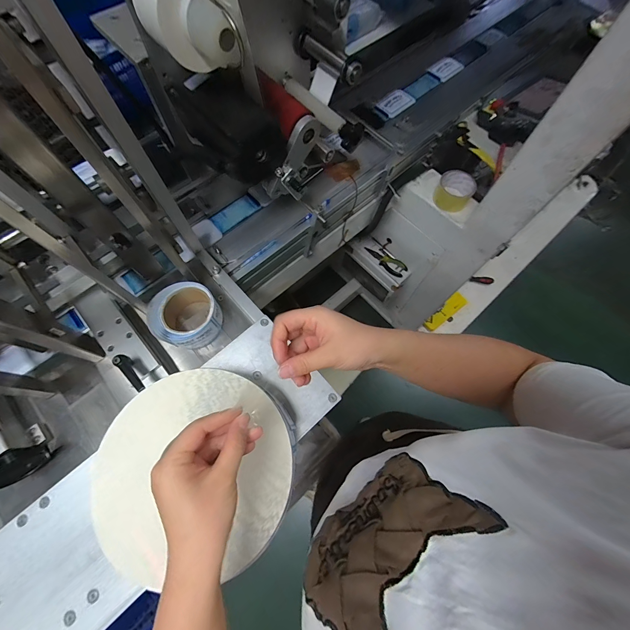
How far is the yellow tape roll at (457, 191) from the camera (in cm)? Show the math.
Opposite edges: (463, 171), (445, 211)
Physical span parallel to the image plane ≈ 10.9 cm
Apparent span = √((463 - 445)² + (211 - 171)²) = 44 px
Focal length ≈ 300 px
Distance = focal length · physical span / apparent span = 300 · 10.9 / 44 = 74.3 cm
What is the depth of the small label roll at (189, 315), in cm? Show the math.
Opposite edges: (146, 315), (222, 315)
Physical span parallel to the image plane ≈ 12.9 cm
Apparent span = 222 - 146 = 76 px
Distance = focal length · physical span / apparent span = 300 · 12.9 / 76 = 50.9 cm
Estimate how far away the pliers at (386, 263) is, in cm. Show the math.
Opposite edges: (364, 248), (407, 271)
Physical span parallel to the image plane ≈ 16.3 cm
Apparent span = √((407 - 364)² + (271 - 248)²) = 49 px
Distance = focal length · physical span / apparent span = 300 · 16.3 / 49 = 99.8 cm
